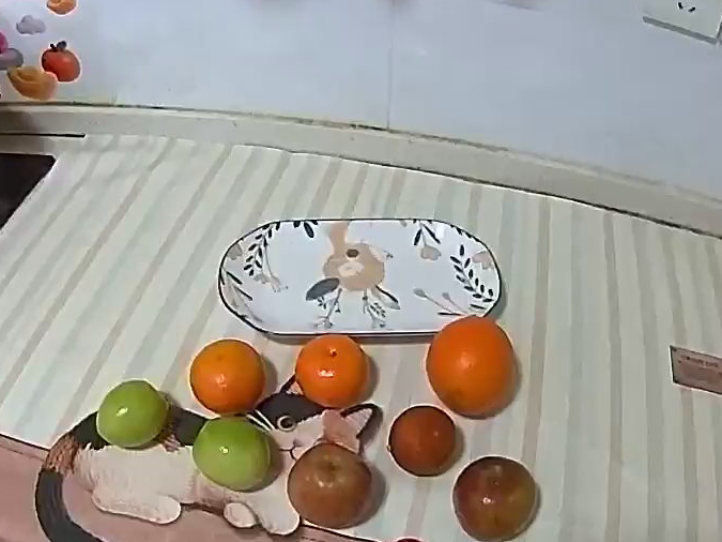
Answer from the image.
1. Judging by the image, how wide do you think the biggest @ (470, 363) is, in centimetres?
7.9
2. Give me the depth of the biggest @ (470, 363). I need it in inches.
20.6
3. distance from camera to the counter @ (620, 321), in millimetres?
621
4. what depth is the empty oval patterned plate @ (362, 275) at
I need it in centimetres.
66.4
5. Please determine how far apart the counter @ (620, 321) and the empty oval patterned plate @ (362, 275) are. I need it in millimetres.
279
